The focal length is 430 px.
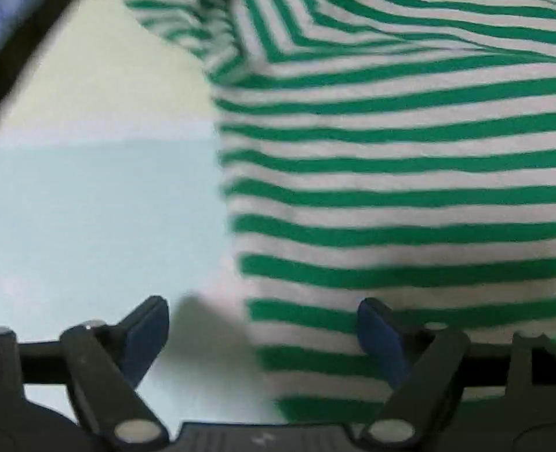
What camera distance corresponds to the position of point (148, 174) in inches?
8.31

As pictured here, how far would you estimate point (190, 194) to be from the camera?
0.666 feet

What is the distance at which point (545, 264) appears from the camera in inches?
6.47

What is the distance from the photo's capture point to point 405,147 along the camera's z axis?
0.202 m

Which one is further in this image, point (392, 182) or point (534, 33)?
point (534, 33)

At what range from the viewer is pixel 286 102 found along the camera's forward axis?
225 mm

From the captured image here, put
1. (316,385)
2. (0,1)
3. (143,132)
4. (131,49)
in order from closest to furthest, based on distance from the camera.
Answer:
(316,385) → (143,132) → (131,49) → (0,1)

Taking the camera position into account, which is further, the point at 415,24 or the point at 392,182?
the point at 415,24

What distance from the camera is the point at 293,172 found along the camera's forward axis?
0.662ft

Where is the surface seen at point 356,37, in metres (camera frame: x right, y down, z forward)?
(0.049, -0.115, 0.246)

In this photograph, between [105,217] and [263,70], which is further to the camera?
[263,70]

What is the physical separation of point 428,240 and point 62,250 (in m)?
0.168

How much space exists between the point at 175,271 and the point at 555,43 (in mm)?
269

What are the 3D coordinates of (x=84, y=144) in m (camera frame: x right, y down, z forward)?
(-0.109, -0.045, 0.225)

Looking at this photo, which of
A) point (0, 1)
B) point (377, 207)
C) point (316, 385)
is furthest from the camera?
point (0, 1)

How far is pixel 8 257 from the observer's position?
19.2 cm

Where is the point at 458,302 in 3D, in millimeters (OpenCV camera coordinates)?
(72, 31, 162)

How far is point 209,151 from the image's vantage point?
215mm

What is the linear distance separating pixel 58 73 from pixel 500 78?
0.285 metres

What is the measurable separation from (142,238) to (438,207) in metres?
0.134

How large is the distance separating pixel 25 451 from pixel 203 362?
11.2cm

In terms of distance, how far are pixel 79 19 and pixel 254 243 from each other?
25.8 cm

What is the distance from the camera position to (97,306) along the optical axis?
17.7 cm
